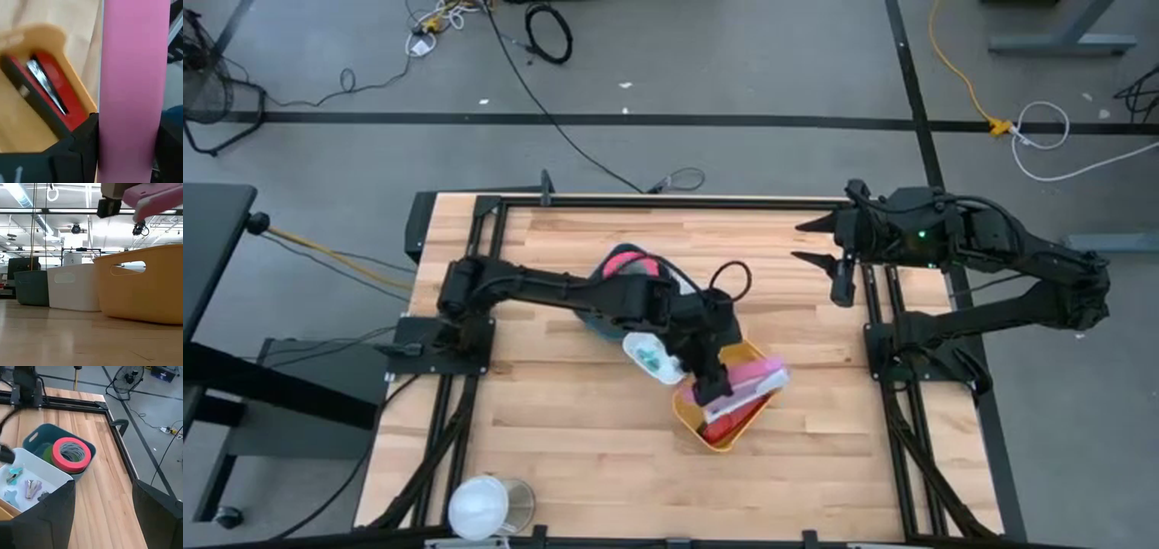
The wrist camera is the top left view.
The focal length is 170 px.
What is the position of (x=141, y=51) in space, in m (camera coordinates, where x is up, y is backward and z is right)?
(0.020, -0.078, 0.024)

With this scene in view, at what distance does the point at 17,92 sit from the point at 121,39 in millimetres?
226

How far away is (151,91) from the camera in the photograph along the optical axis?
0.08 meters

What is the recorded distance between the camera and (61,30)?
0.762 ft

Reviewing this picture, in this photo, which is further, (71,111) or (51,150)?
(71,111)

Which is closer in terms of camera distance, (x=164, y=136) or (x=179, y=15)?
(x=164, y=136)

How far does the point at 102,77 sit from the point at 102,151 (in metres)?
0.04

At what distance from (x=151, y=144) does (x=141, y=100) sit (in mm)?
25

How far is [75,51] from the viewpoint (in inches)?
13.03

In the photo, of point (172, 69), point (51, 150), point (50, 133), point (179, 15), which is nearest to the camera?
point (51, 150)

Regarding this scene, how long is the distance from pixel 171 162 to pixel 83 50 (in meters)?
0.30

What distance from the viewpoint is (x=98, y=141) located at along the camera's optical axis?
89mm

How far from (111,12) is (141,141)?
6.5cm

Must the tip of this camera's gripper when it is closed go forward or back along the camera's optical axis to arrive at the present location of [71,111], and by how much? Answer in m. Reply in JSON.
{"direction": "forward", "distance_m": 0.156}

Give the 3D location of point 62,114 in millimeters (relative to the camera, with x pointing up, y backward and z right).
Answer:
(-34, -254, -42)

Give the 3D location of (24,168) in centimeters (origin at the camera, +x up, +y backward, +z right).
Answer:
(-1.7, -3.8, -1.5)

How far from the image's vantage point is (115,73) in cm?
8.0

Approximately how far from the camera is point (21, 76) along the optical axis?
0.768ft

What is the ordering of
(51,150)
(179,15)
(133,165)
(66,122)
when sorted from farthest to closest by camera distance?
(179,15)
(66,122)
(133,165)
(51,150)

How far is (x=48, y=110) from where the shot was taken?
0.24 metres

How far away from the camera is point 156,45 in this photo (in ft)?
0.25

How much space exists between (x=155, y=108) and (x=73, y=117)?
195mm

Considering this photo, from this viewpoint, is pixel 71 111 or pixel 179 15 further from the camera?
pixel 179 15

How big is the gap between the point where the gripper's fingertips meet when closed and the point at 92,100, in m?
0.16

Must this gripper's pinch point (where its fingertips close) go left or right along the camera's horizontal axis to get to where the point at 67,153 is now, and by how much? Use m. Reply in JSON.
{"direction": "left", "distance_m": 0.031}

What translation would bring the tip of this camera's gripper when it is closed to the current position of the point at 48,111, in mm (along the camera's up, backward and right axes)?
(-8, -132, -82)

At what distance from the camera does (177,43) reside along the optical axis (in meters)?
0.52
